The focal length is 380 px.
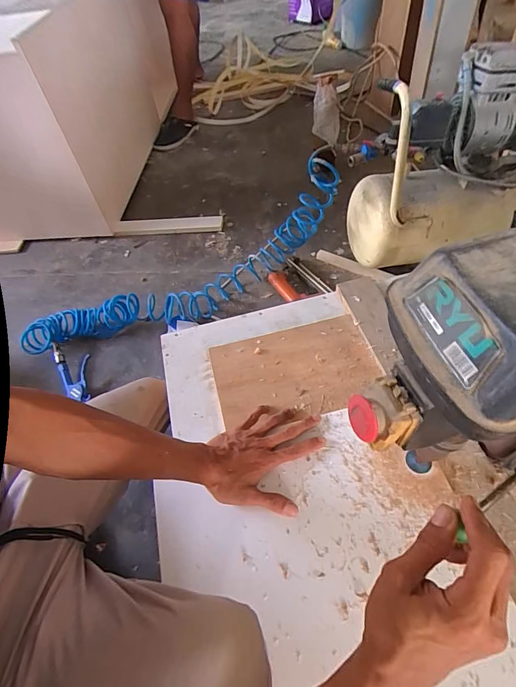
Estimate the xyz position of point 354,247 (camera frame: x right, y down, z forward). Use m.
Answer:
(0.261, -0.259, 1.014)

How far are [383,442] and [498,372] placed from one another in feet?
0.395

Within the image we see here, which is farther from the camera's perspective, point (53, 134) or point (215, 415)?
point (53, 134)

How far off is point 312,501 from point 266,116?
171.5cm

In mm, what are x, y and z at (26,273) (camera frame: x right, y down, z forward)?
(-746, -226, 1210)

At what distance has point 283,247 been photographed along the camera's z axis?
1.094m

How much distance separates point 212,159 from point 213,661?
163.0 centimetres

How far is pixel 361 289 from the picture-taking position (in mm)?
735

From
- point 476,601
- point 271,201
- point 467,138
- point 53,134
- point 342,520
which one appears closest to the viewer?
point 476,601

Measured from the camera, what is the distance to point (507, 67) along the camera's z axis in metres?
0.722

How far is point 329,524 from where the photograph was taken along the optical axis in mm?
487

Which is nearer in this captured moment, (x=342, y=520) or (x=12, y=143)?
(x=342, y=520)

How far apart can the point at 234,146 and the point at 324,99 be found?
499 millimetres

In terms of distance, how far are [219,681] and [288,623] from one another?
0.604 ft

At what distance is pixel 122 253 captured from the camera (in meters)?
1.242

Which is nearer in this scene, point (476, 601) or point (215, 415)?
point (476, 601)

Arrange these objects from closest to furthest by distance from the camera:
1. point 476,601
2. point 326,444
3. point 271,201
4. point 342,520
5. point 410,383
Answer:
1. point 476,601
2. point 410,383
3. point 342,520
4. point 326,444
5. point 271,201

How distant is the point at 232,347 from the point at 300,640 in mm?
434

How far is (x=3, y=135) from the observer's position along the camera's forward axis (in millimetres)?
1103

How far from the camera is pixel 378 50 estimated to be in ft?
4.552

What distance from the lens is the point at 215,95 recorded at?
187.6 cm

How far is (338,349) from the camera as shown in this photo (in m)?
0.671

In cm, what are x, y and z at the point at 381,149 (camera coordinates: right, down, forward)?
(27.4, -43.2, 83.6)
